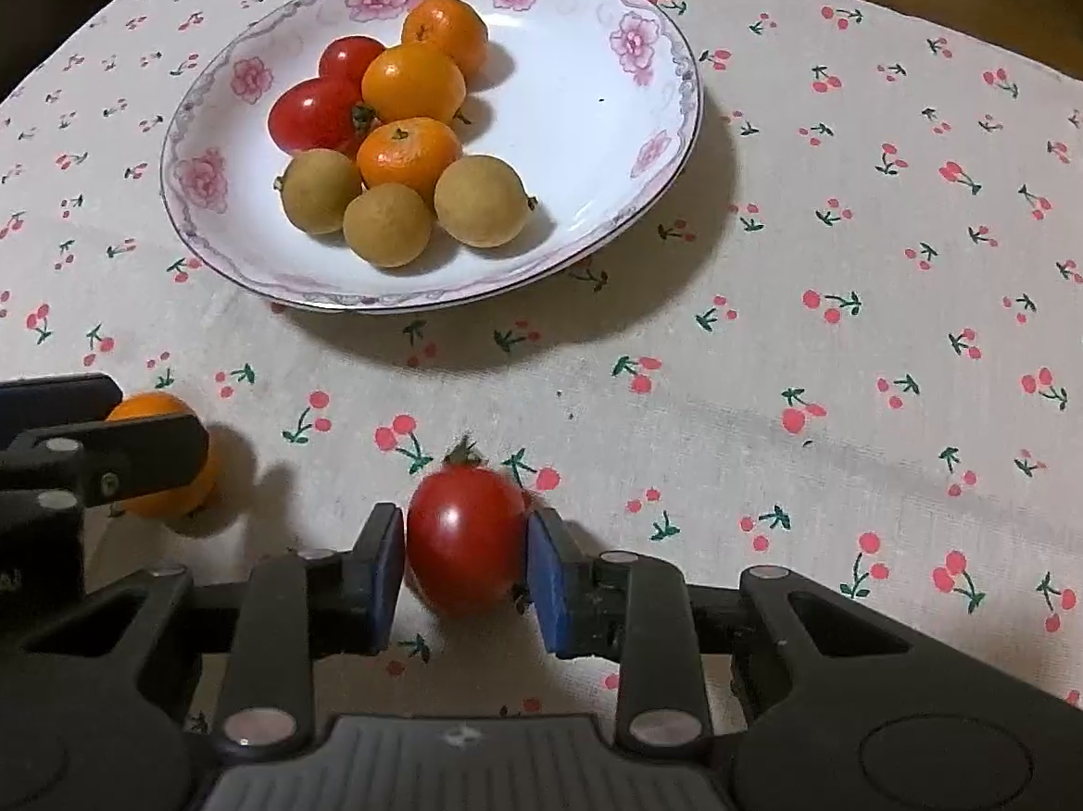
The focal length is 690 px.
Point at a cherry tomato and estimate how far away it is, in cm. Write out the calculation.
Pixel: (467, 542)
Edge pixels: (420, 590), (516, 483)
Span in the image = √((516 - 420)² + (590 - 483)²) = 144 px
Real span ≈ 3.1 cm
Distance from the camera = focal length · real span / span in the image = 690 · 3.1 / 144 = 14.9 cm
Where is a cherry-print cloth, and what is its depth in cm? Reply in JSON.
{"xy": [873, 239], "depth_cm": 20.1}
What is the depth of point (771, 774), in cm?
4.8
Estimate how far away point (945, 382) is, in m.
0.17
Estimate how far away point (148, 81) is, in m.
0.31
